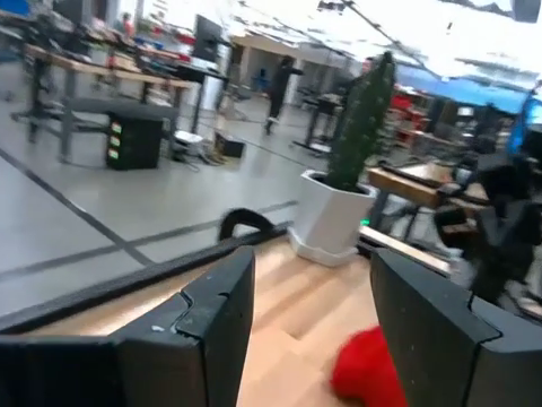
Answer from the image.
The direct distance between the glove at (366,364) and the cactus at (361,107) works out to 40 centimeters.
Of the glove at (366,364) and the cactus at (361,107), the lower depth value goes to the glove.
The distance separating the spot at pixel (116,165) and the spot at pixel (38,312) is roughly 317 centimeters.
